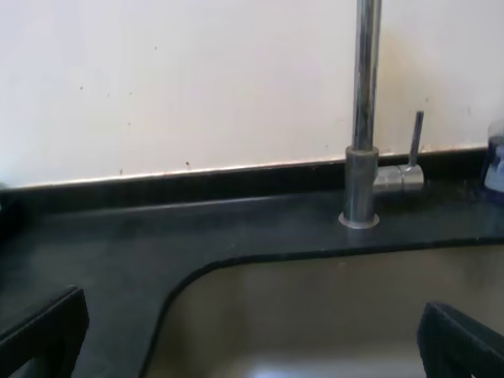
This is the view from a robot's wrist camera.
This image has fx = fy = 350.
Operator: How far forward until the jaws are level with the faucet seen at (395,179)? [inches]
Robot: Looks like 11.4 inches.
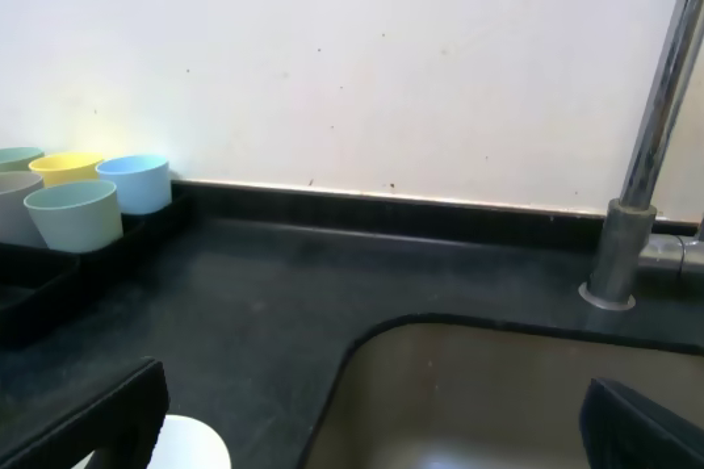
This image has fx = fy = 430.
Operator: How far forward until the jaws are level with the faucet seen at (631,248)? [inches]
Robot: Looks like 9.9 inches.
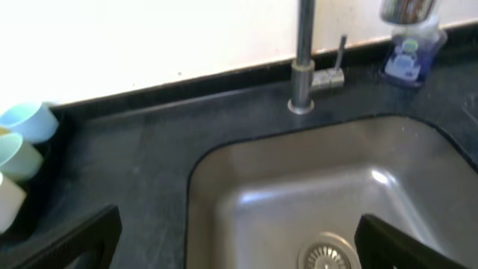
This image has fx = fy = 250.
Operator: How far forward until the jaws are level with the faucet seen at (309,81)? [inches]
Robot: Looks like 13.2 inches.
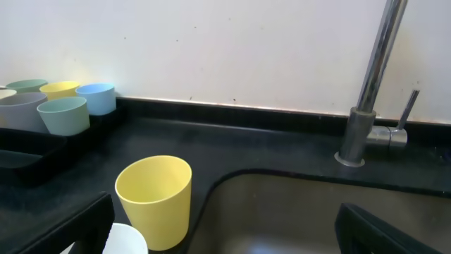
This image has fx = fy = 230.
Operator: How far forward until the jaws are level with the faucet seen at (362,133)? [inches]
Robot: Looks like 9.9 inches.
